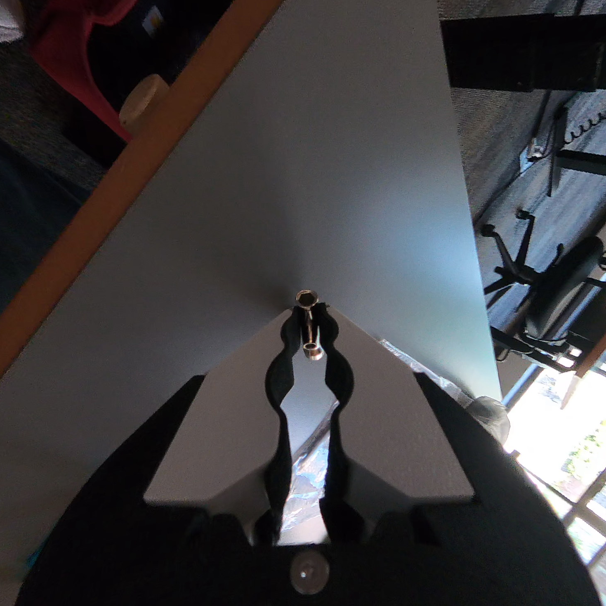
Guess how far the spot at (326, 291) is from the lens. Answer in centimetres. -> Approximately 16.5 centimetres.
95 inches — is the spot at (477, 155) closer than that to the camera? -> Yes.
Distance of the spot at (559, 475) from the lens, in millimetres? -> Approximately 2662 millimetres.
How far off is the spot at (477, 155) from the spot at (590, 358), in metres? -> Approximately 0.924 metres.
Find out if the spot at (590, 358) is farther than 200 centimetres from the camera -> No.
